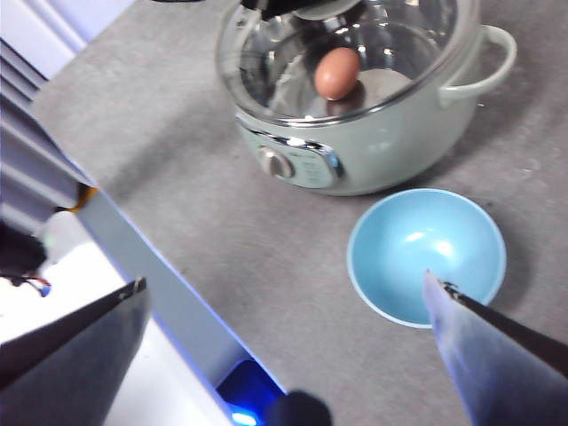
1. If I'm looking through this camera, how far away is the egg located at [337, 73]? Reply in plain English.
I'd estimate 405 mm.
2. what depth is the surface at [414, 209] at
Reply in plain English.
364 mm, roughly.
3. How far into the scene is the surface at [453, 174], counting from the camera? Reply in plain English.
The depth is 407 mm.
